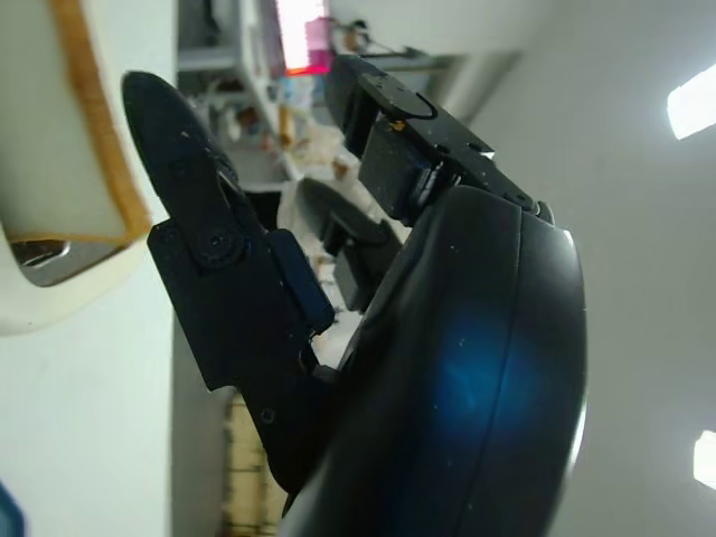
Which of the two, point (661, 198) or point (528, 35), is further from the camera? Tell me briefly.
Point (528, 35).
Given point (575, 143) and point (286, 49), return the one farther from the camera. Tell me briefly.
Point (575, 143).
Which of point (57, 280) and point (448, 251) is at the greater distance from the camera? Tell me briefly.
Point (57, 280), by depth.
